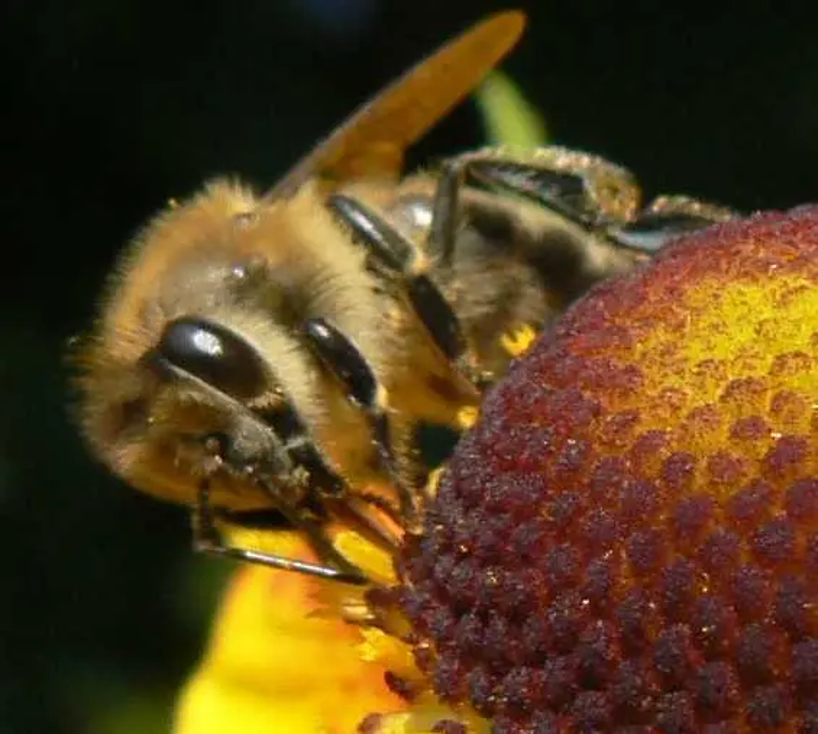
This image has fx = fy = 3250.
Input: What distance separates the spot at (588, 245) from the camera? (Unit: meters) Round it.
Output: 0.06 metres
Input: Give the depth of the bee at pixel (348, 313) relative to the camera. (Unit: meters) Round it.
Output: 0.06 metres
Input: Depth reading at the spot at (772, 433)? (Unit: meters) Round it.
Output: 0.05 metres
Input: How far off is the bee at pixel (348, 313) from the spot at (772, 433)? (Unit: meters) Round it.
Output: 0.01 metres
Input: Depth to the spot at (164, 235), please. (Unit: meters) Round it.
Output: 0.06 metres
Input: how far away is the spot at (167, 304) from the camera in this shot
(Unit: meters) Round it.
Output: 0.06 metres
